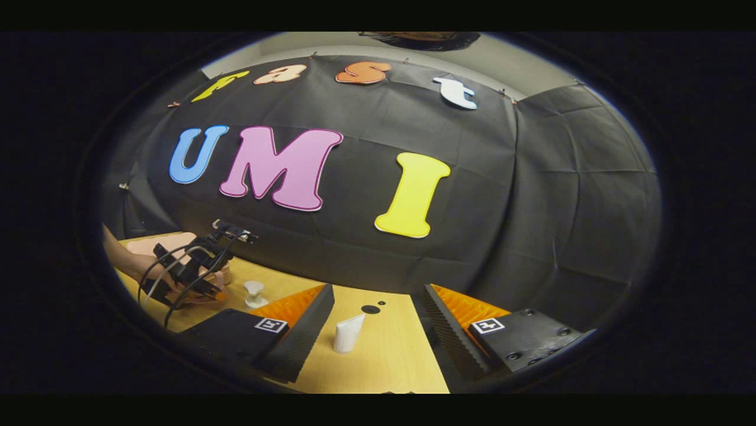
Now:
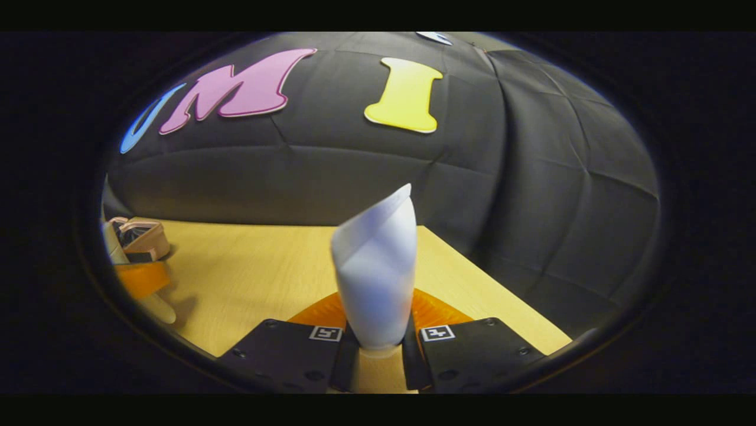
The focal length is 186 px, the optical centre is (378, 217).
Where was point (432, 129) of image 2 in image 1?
[425, 234]
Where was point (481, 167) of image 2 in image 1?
[466, 259]
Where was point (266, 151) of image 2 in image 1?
[307, 238]
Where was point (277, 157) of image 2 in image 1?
[313, 243]
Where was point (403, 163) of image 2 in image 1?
[398, 258]
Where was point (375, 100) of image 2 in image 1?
[384, 210]
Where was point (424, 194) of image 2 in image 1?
[413, 278]
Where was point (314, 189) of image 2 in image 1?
[335, 266]
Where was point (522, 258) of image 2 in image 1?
hidden
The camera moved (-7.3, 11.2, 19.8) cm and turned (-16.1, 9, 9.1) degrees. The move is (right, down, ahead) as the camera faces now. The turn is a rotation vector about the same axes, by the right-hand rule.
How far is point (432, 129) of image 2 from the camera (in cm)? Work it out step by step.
In image 1: (425, 234)
Lens distortion: too large to triangulate
Depth ≈ 38.0 cm
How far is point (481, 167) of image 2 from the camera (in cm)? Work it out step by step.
In image 1: (466, 259)
Lens distortion: too large to triangulate
Depth ≈ 47.5 cm
